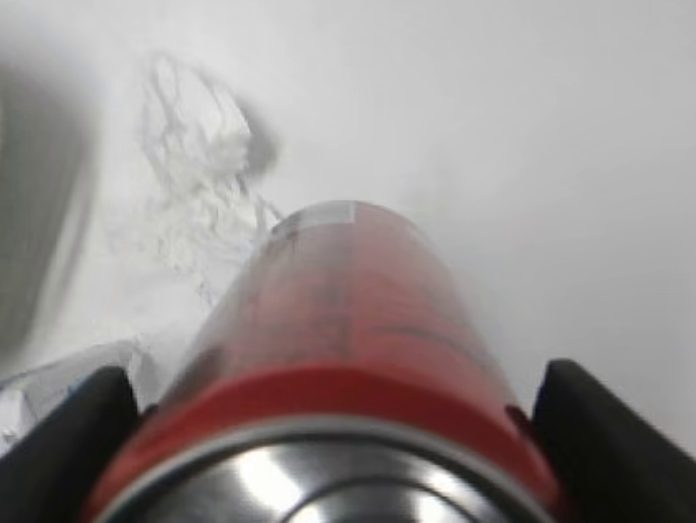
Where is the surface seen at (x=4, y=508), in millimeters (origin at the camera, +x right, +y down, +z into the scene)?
(-35, 25, 82)

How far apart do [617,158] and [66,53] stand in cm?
23.5

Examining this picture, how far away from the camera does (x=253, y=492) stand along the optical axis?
76mm

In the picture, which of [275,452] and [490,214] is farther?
[490,214]

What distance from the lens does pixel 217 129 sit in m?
0.32

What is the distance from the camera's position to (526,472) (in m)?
0.08

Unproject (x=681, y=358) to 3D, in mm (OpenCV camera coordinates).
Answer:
(141, 41, 345)

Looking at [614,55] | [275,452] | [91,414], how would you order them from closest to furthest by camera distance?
[275,452], [91,414], [614,55]

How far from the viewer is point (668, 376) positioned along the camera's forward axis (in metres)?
0.35

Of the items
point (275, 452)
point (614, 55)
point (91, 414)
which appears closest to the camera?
point (275, 452)

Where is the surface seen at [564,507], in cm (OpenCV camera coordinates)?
(2.2, 2.5, 8.3)

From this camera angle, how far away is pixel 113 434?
10.3 cm

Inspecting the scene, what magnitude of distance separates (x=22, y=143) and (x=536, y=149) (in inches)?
8.54

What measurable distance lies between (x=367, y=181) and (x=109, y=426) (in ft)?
0.82

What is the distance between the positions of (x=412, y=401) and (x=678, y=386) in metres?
0.30

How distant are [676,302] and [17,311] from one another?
0.28 meters

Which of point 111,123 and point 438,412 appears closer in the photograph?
point 438,412

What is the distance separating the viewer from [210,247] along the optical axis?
0.34m

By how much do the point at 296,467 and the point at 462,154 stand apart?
279 mm

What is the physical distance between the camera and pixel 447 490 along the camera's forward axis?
0.251 feet

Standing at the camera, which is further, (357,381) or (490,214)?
(490,214)

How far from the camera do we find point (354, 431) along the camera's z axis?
7.6 cm

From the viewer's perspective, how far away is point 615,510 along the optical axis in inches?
3.50
